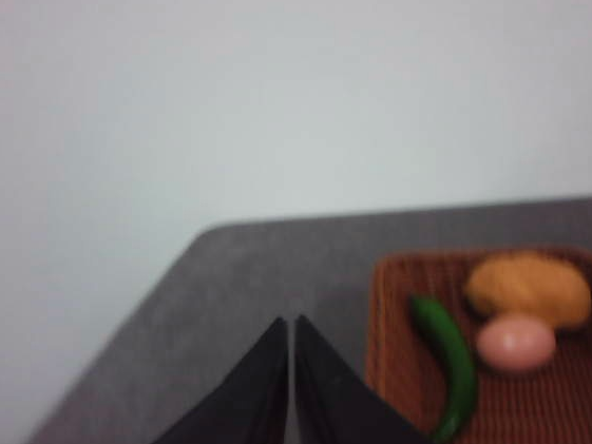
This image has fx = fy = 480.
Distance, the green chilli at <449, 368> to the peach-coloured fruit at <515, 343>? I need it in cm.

It's about 5.2 cm.

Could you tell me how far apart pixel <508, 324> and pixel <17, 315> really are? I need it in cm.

That's roughly 82.1 cm.

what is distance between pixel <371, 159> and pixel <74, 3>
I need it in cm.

It's about 49.5 cm.

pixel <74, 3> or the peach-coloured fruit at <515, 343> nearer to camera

The peach-coloured fruit at <515, 343> is in front.

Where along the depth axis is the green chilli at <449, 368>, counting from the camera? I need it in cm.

That's 35.8 cm.

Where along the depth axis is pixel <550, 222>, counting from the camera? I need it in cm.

Around 64.1 cm.

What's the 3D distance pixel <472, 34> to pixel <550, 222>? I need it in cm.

Straight line: 27.8 cm.

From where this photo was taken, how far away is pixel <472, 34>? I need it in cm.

I'd estimate 66.7 cm.

